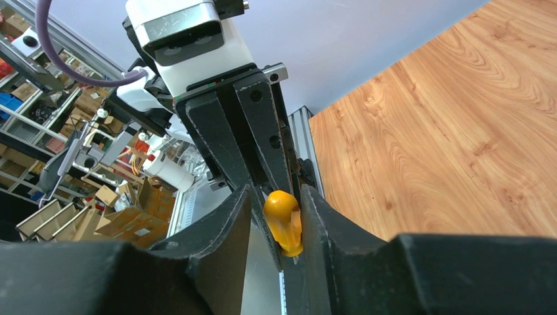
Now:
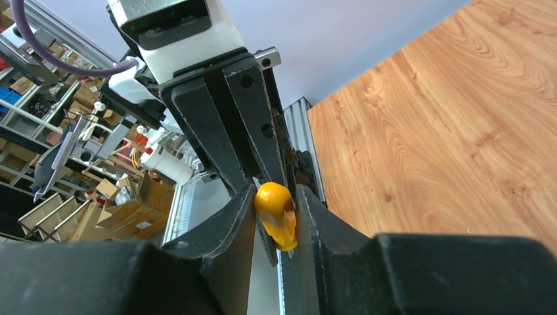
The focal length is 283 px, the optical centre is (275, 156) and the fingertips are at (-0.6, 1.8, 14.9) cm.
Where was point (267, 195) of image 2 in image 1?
[276, 202]
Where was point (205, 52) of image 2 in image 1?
[217, 68]
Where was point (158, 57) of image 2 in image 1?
[173, 72]
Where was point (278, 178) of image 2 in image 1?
[284, 187]
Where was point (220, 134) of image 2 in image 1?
[230, 144]
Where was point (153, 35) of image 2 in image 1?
[170, 53]
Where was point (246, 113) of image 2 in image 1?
[255, 125]
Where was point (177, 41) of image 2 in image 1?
[191, 58]
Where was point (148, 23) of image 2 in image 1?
[165, 41]
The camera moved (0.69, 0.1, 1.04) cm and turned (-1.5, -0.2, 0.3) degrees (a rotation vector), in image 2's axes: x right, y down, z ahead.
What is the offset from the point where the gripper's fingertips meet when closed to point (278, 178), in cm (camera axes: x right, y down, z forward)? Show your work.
Same point in image 1: (284, 187)
Lens distortion: small
With the camera's turn undone = (284, 187) rotated by (1.5, 0.2, -0.3) degrees = (285, 179)
Shift in x = 285 - 278 = 7 px, too small to triangulate
Depth ~ 17.8 cm
Right of the camera = (x - centre x) * depth / focal length = (278 - 275) * 17.8 / 283 = 0.2 cm
Down from the camera = (y - centre y) * depth / focal length = (178 - 156) * 17.8 / 283 = 1.4 cm
Offset = (right, down, depth) - fingertips = (0.2, 1.4, 17.8) - (-0.6, 1.8, 14.9) = (0.8, -0.4, 2.9) cm
Between the fingers? no
